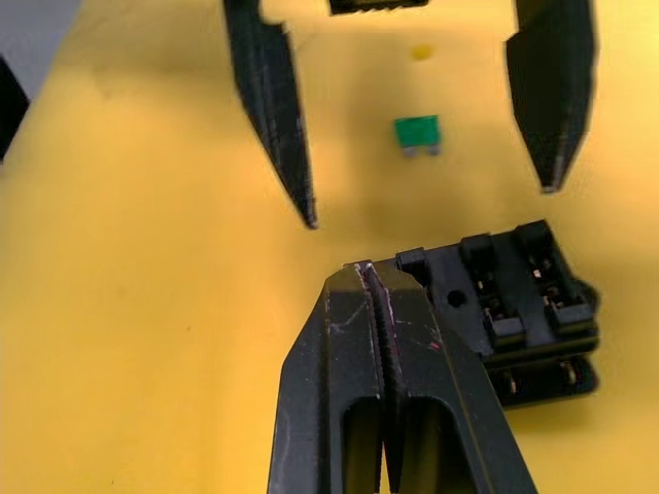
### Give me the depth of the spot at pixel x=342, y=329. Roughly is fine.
7 cm.

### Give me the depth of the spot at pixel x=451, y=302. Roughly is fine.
12 cm.

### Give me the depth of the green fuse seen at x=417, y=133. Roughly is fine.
16 cm.

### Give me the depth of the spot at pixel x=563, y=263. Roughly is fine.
11 cm.

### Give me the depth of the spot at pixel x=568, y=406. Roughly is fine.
12 cm.

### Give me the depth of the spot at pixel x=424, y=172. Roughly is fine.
15 cm.

